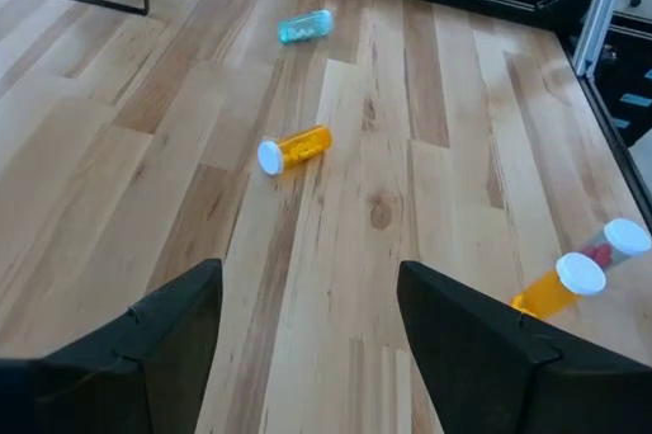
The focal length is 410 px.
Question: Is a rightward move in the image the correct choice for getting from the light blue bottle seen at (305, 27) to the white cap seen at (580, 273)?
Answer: yes

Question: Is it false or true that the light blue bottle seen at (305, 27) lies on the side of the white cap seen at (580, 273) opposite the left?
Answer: false

